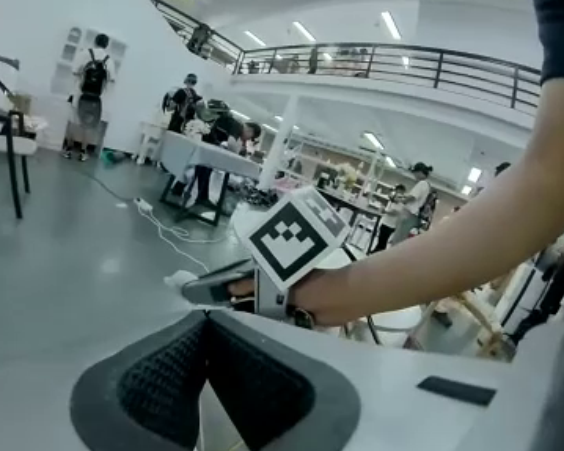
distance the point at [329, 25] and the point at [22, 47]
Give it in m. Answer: 8.430 m
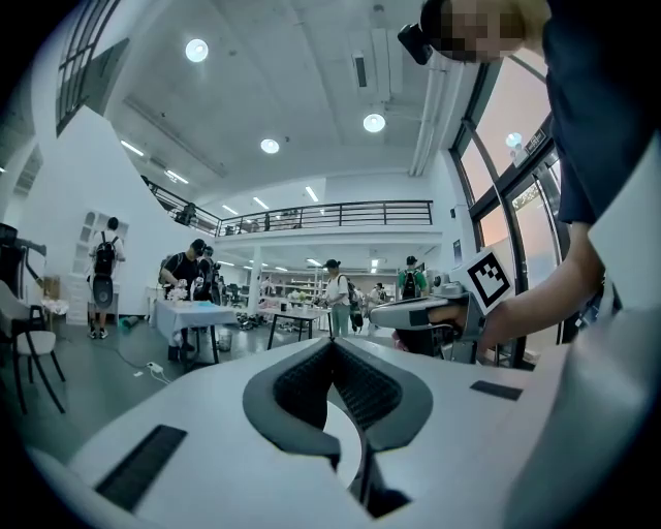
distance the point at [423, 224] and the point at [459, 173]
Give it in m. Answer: 1.744 m
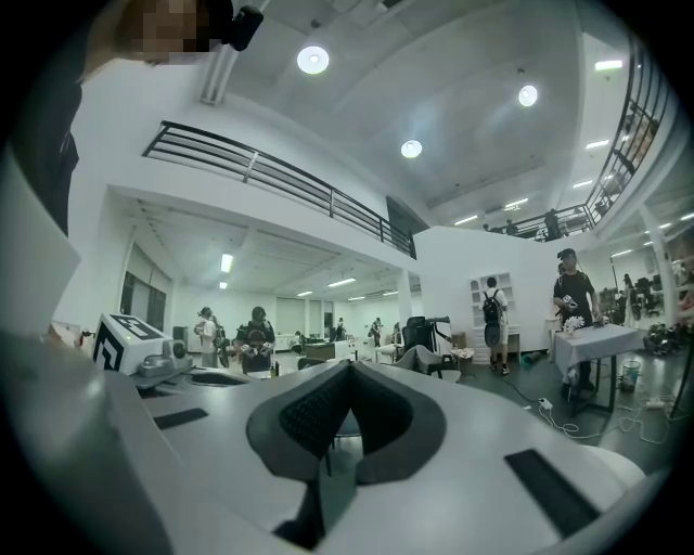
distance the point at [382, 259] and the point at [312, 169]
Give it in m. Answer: 2.542 m
